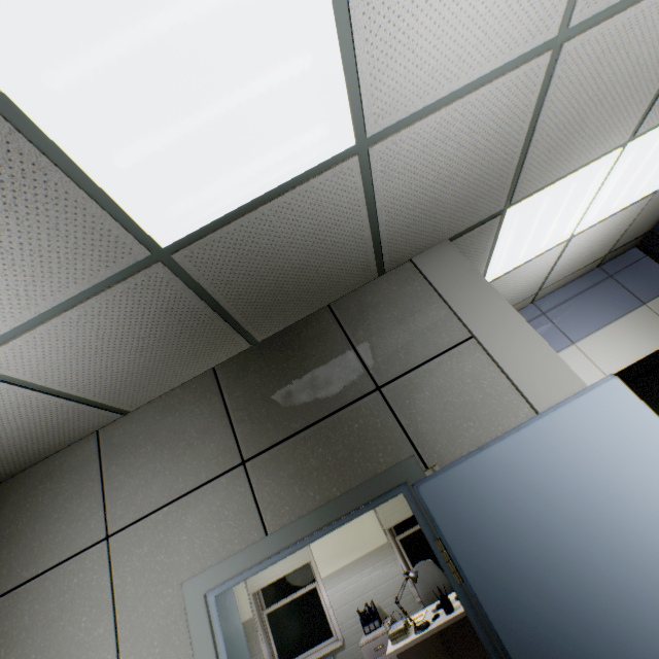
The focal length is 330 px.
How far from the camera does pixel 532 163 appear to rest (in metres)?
2.06

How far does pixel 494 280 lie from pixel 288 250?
2.36 meters

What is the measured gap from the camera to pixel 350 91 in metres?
1.26

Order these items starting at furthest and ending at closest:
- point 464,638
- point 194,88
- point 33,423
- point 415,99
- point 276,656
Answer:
point 276,656 > point 464,638 > point 33,423 > point 415,99 > point 194,88

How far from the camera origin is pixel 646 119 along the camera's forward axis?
2225mm

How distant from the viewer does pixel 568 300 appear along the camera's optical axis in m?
4.26

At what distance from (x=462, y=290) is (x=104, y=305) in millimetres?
1979

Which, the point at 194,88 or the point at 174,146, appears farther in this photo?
the point at 174,146

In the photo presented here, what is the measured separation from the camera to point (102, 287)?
1.45 metres

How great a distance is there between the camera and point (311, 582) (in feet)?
19.6

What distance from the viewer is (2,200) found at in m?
1.05

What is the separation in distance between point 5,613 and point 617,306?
6175 millimetres

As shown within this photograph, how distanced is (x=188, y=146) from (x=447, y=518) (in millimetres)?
1876

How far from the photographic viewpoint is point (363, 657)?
5.23 meters

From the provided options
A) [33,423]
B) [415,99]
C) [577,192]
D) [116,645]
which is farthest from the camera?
[577,192]

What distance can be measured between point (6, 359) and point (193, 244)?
1019mm

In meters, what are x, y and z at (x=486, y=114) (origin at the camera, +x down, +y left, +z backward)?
(-1.05, -0.77, -1.61)

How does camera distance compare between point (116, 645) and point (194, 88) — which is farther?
point (116, 645)

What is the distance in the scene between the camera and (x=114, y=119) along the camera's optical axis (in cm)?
101

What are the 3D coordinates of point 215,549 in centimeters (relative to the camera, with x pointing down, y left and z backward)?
(120, 62, -180)

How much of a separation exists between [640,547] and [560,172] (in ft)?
7.22

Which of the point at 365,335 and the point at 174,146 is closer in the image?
the point at 174,146

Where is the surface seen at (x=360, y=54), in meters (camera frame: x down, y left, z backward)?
(-0.97, -0.11, -1.16)
